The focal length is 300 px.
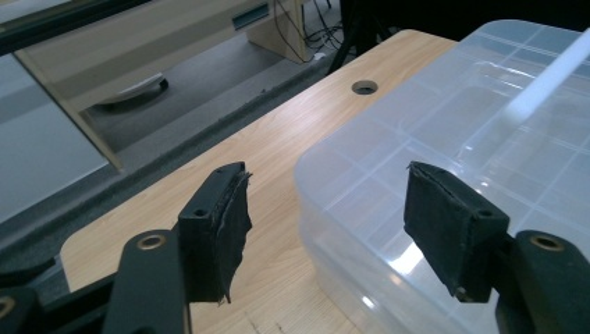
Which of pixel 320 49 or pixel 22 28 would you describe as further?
pixel 320 49

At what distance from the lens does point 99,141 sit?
1282 millimetres

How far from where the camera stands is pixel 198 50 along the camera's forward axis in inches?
53.95

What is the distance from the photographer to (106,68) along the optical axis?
1.173 m

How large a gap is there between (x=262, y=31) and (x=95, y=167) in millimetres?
1224

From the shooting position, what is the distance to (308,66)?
69.62 inches

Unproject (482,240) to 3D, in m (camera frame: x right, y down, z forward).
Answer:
(0.043, 0.017, 0.070)

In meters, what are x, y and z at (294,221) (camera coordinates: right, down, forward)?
(-0.002, 0.072, 0.392)

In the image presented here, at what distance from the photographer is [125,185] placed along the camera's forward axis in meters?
1.324

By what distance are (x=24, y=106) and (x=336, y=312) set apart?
1.283 metres

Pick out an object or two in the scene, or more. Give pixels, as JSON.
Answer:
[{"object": "box", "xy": [452, 139]}]

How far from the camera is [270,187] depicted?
0.437 meters

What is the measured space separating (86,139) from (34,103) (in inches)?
8.59

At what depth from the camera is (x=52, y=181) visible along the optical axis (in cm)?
122.5

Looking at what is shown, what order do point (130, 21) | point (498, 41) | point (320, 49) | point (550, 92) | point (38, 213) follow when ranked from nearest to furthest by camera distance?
point (550, 92) → point (498, 41) → point (130, 21) → point (38, 213) → point (320, 49)

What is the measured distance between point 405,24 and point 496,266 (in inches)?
58.18

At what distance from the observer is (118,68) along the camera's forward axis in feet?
3.938

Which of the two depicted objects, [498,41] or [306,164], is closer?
[306,164]
